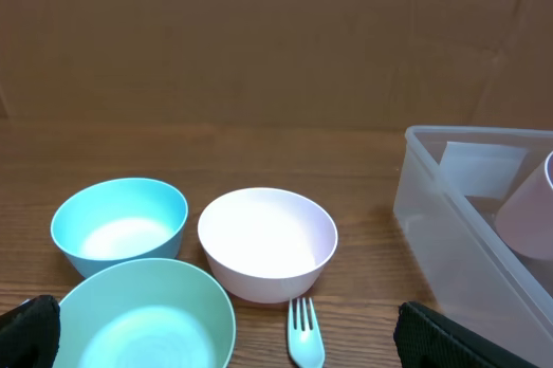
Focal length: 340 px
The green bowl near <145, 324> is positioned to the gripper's left.
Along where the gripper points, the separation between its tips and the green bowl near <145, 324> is 120 mm.
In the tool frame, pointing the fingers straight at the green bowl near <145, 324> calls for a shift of 65 mm to the left and 134 mm down.
